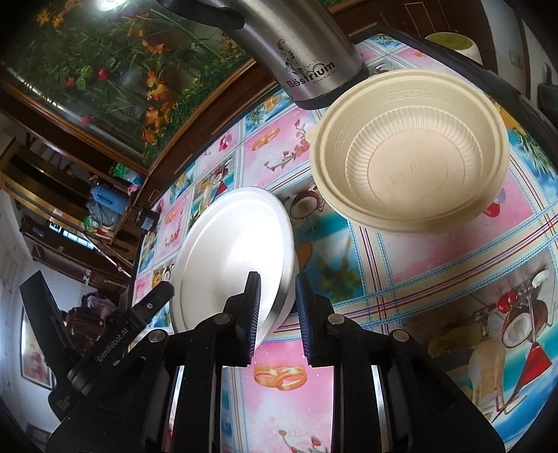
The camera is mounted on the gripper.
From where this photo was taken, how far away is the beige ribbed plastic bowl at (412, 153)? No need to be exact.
15 centimeters
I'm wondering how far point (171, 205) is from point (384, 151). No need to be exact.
48 centimeters
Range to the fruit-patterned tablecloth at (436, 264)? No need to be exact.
11 centimeters
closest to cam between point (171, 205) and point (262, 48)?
point (262, 48)
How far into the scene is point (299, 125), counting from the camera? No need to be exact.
26 centimeters
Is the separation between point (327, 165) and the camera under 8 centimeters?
no
